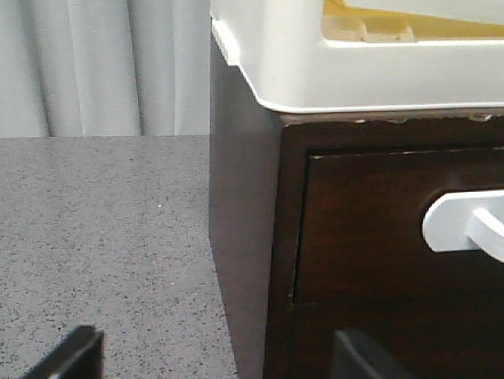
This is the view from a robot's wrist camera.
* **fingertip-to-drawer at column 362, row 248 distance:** 15.6cm.
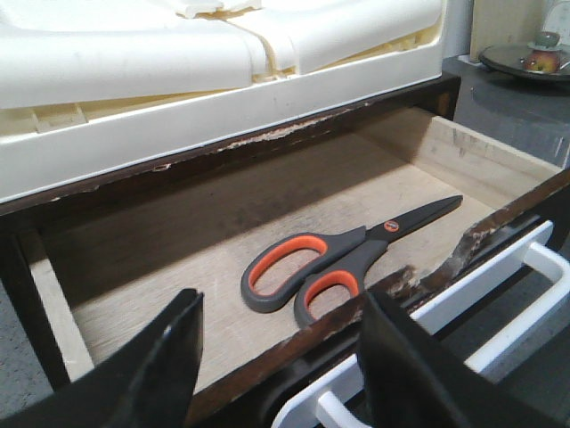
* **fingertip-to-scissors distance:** 19.8cm.
